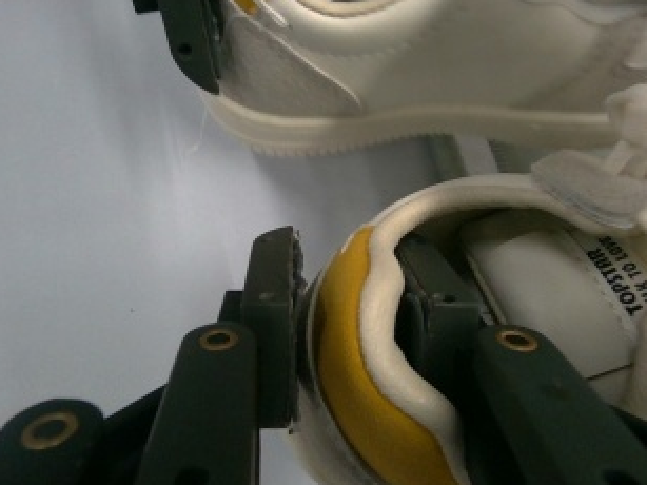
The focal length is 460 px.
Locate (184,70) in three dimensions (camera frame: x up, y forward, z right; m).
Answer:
(0.039, 0.102, -0.032)

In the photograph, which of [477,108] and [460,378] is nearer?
[460,378]

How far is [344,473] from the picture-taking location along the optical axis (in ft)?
0.257

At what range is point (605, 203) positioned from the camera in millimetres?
87

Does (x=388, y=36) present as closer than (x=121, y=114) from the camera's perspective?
Yes

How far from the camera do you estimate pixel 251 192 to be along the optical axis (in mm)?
160

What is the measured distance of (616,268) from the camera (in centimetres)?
8.8

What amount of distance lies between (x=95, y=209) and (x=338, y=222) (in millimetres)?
82

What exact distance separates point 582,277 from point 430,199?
0.032m

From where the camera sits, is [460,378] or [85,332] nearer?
[460,378]

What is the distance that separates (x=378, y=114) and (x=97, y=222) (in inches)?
3.87

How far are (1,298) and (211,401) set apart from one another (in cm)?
11.8

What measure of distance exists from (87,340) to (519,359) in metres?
0.124

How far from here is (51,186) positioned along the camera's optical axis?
0.489 ft

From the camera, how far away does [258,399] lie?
0.062 m

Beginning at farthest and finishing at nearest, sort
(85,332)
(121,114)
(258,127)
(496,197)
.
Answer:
(121,114) > (85,332) > (258,127) > (496,197)

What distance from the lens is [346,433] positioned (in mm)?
75

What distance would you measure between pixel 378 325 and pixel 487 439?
0.072ft

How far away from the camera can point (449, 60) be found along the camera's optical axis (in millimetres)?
101

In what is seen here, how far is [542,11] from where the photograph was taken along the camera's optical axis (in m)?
0.093

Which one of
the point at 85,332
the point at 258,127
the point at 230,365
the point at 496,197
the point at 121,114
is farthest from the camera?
the point at 121,114

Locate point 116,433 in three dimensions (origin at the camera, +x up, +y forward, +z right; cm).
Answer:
(-2.5, 5.9, -2.7)

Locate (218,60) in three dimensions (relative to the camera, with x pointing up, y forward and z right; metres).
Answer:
(0.042, 0.103, -0.024)
